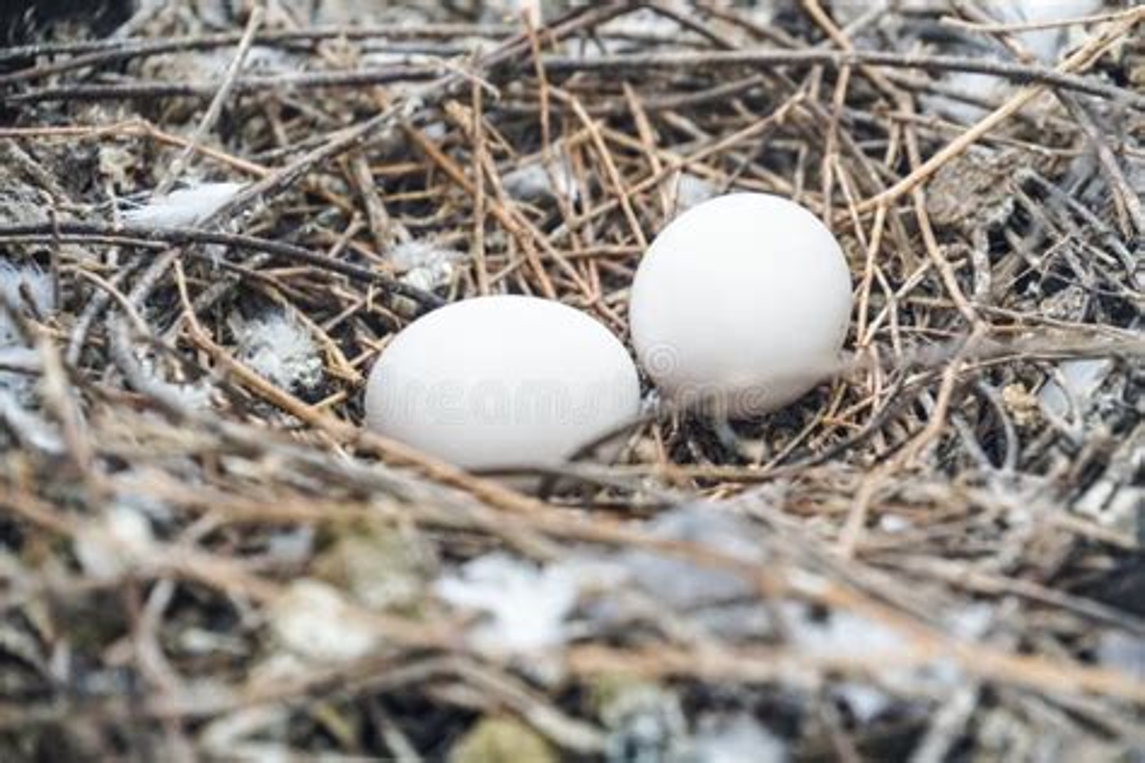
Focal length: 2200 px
### What is the real-world size of the egg @ (503, 382) at its longest? Report lengths in cm. A rough figure will do. Just the number.
4

### I need the actual distance from the egg @ (503, 382) to the white feather @ (184, 206), not the on-screen one. Report lengths in cm. A rough figure will do. Just the number.
7

### Could a parallel gripper set to 1cm close around the egg @ (503, 382)?
No

### What's the camera's distance to the white feather @ (184, 206)? Report lengths in cm. A rough figure will do. Just the number.
35

